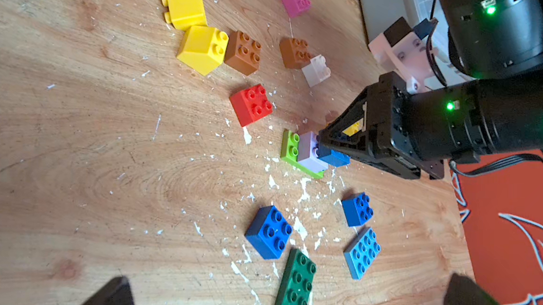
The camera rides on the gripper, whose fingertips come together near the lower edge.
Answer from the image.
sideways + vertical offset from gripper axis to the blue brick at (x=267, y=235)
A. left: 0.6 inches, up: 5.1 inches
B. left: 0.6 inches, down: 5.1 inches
B
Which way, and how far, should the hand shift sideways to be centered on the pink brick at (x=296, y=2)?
right: 0.6 inches
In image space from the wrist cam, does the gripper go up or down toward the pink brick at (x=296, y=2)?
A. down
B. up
B
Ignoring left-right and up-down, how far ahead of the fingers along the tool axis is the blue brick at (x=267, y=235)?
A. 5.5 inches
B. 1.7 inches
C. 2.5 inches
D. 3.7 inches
A
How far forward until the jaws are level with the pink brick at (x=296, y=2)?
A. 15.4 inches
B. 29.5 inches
A
